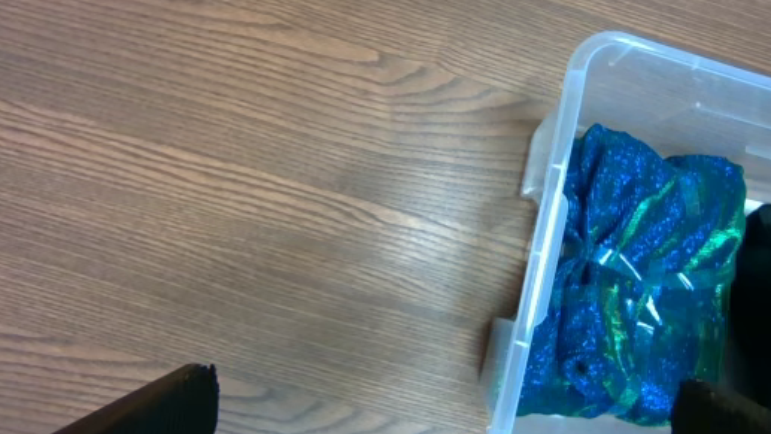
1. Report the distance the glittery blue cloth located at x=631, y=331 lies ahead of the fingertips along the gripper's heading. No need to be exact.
195 mm
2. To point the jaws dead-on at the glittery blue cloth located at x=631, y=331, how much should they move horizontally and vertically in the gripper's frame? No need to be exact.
Right: 125 mm / down: 142 mm
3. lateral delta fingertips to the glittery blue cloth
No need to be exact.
Right: 125 mm
